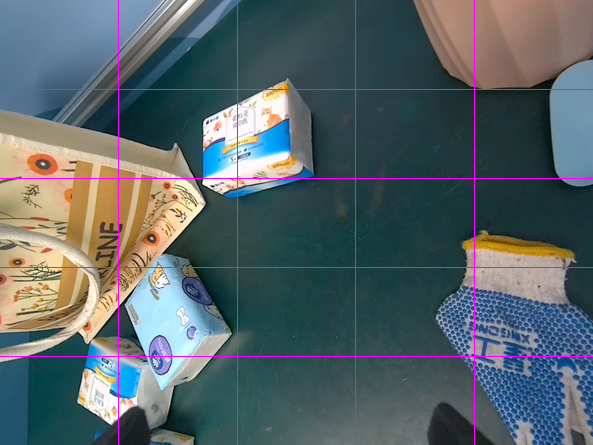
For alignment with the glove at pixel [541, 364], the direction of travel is right.
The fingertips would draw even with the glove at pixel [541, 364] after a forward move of 11.7 cm.
